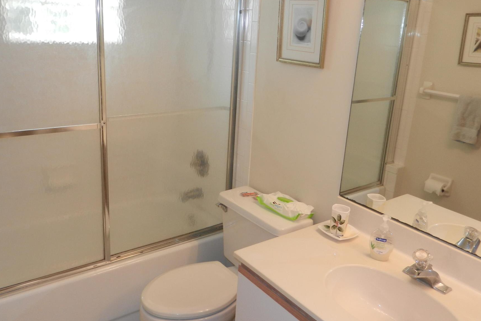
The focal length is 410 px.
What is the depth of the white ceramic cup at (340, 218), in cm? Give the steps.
Edge pixels: (342, 204), (336, 236)
True size ≈ 12.8 cm
Size in the image = √((342 - 336)² + (236 - 204)²) = 33 px
Distance = focal length × true size / size in the image = 410 × 12.8 / 33 = 159.0 cm
